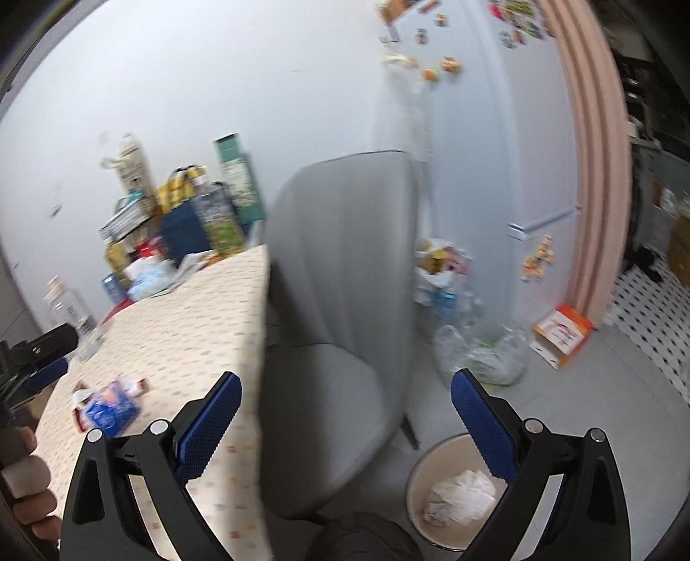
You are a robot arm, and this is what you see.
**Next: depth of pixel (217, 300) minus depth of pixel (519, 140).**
-6.9 centimetres

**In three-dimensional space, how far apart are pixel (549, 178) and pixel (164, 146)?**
142.2 centimetres

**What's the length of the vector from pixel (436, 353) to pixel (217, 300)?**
75.7 centimetres

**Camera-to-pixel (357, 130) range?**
92.7 centimetres

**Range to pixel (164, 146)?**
75.9 centimetres

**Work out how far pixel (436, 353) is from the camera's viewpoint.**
90.9 centimetres

